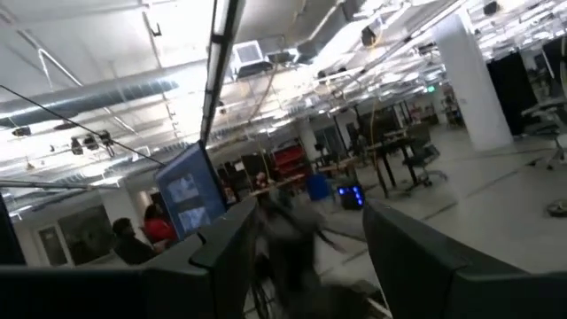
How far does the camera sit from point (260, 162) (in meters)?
5.274

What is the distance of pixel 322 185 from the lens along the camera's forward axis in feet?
18.522

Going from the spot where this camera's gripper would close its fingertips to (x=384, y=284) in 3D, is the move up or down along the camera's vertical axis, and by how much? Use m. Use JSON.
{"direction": "down", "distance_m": 0.019}

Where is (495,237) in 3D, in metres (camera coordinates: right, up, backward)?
(1.948, -0.711, -2.612)

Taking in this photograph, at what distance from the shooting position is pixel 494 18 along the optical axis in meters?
4.765

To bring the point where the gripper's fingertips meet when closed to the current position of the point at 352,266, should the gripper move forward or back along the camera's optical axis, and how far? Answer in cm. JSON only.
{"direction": "forward", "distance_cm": 301.9}

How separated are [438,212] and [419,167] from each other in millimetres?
1728

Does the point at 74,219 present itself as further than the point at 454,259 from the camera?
Yes

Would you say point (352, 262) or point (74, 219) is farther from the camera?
point (74, 219)

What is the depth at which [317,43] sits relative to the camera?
4218 mm

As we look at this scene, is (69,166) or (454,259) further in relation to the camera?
(69,166)

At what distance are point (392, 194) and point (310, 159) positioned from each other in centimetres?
160.0

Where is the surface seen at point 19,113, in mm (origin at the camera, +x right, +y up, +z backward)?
(-2732, 481, -2950)

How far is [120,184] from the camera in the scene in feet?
14.978

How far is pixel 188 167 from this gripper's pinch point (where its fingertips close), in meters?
1.190

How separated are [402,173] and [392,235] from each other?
604.1 cm

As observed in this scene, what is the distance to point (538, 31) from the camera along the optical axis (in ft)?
15.762

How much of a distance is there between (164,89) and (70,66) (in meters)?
0.956

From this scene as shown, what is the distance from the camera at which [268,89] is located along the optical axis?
516.2 cm

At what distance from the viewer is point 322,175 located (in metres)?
5.575

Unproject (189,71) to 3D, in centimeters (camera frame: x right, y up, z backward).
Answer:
(-117.3, 110.9, -357.4)

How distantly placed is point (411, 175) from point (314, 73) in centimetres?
257.8

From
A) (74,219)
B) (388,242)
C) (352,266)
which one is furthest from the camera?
(74,219)

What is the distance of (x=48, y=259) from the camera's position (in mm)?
4118

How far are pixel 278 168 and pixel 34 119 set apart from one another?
351.2 centimetres

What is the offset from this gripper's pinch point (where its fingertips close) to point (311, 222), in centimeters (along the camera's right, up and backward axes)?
(2.0, -4.9, -20.3)

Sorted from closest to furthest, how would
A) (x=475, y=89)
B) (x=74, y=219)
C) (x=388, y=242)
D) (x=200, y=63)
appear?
(x=388, y=242) → (x=200, y=63) → (x=74, y=219) → (x=475, y=89)
